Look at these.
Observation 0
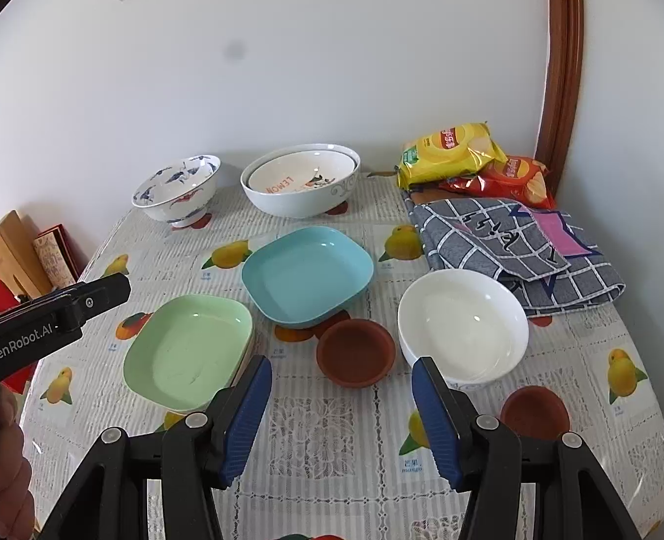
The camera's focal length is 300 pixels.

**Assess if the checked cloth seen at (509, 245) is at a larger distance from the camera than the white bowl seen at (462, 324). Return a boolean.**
true

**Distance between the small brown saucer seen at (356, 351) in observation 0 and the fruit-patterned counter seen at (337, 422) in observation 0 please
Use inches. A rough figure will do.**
3 in

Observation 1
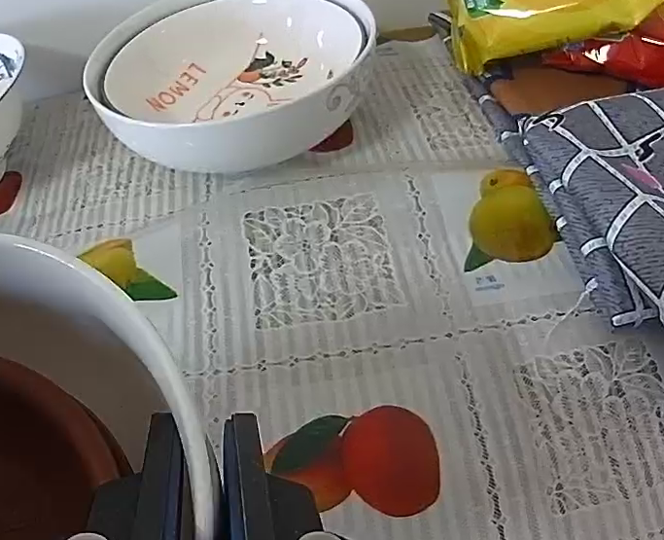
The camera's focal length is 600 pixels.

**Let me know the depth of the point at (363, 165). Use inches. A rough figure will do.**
15 in

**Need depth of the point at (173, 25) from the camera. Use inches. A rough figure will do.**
17 in

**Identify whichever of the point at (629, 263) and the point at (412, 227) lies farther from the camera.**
the point at (412, 227)

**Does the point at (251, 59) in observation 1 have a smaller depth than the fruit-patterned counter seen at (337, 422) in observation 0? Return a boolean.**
false

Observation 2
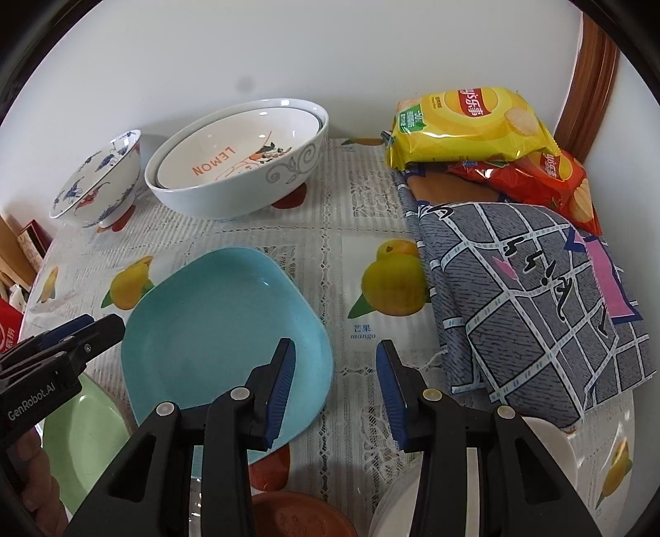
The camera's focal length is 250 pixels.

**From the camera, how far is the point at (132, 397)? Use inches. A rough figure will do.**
5 in

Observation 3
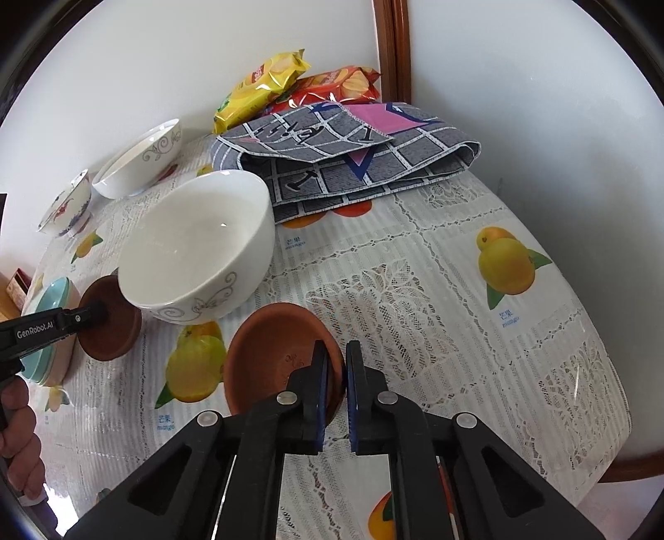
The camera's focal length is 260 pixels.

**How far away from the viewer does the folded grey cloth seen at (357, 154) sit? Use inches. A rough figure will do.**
9 in

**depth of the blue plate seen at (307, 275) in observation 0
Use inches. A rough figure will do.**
15 in

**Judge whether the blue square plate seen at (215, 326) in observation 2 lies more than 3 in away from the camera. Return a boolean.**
true

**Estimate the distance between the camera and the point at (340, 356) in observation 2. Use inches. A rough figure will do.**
6 in

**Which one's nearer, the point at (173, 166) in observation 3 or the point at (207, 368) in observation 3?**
the point at (207, 368) in observation 3

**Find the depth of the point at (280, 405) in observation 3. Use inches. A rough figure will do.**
3 in

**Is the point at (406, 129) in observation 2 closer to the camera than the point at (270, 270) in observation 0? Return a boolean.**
true

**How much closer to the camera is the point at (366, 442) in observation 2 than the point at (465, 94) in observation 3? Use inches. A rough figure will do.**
6 in

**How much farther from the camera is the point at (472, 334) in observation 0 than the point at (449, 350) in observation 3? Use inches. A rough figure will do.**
5 in

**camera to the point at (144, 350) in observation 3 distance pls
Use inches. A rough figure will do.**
6 in

